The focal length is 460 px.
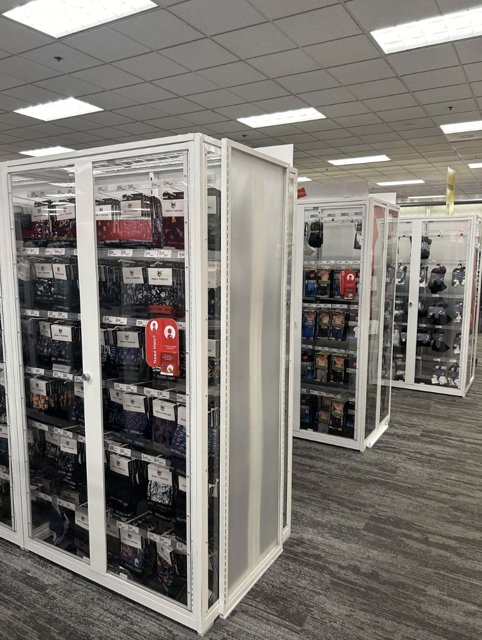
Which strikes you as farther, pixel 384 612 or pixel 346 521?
pixel 346 521

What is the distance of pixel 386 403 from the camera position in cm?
493

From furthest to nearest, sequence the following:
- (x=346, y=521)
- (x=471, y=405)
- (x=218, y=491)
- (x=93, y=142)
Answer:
(x=93, y=142) → (x=471, y=405) → (x=346, y=521) → (x=218, y=491)

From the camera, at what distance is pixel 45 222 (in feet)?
8.34

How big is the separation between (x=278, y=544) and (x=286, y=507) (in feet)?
0.69

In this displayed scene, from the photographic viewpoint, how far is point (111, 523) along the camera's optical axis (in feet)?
7.92

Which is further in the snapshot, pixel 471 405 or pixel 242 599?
pixel 471 405

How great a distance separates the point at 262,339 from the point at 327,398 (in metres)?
2.29

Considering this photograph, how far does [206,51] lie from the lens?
488cm

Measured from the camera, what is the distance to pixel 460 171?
10852 mm

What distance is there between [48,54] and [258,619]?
5.66 metres

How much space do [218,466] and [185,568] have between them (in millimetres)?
564

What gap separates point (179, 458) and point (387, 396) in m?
3.36

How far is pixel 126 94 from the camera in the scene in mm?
6250

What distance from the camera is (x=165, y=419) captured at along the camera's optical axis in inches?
89.2

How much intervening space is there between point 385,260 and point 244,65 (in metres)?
2.80

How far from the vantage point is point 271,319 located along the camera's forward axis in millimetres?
2467

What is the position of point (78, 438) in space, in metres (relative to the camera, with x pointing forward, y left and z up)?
(2.49, 0.89, -0.65)

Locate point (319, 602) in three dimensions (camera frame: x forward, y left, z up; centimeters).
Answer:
(234, -40, -145)

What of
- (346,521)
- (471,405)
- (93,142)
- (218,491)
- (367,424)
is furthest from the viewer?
(93,142)

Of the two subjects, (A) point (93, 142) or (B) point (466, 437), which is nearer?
(B) point (466, 437)

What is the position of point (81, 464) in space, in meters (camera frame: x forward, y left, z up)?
(2.54, 0.89, -0.81)

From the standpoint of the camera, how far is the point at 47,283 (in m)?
2.56
